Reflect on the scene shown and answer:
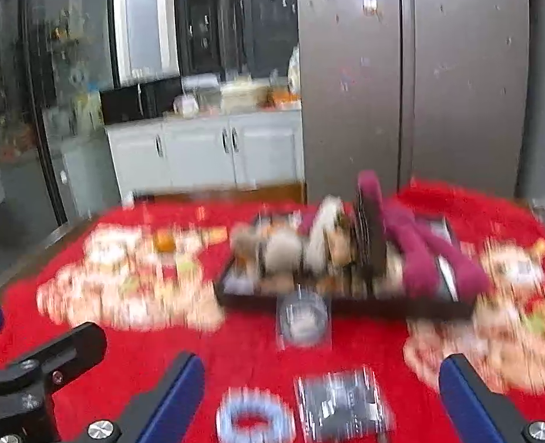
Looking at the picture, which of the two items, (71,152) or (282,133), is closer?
(282,133)

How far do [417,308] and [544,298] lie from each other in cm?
18.5

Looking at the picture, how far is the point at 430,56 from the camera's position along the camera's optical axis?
3.801 ft

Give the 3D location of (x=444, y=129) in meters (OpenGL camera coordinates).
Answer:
(0.655, 0.372, -1.257)

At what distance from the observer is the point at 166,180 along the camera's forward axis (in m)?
2.19

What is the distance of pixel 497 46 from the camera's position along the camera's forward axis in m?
1.05

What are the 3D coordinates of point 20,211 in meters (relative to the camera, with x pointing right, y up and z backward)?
(-1.479, 0.095, -1.737)

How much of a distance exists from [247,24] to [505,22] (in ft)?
5.30

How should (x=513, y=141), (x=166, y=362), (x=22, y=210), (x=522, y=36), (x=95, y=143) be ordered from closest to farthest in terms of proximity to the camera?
(x=166, y=362), (x=522, y=36), (x=513, y=141), (x=22, y=210), (x=95, y=143)

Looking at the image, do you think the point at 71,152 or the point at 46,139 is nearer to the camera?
the point at 46,139

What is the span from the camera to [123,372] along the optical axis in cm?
35.9

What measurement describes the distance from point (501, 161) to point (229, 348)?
52.71 inches

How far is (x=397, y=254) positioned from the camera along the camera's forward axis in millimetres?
408

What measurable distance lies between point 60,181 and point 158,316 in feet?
6.39

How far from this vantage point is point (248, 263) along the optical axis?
1.592ft

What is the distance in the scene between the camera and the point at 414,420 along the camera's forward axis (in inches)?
10.45

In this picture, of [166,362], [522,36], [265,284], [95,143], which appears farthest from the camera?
[95,143]

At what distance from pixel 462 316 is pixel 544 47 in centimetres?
126.2

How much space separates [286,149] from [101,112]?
1.34 metres

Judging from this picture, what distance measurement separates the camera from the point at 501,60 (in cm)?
106.9

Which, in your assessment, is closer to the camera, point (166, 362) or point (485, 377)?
point (485, 377)

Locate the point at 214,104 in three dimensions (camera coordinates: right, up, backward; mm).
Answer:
(-382, 741, -2199)

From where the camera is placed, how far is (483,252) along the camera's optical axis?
1.565 ft
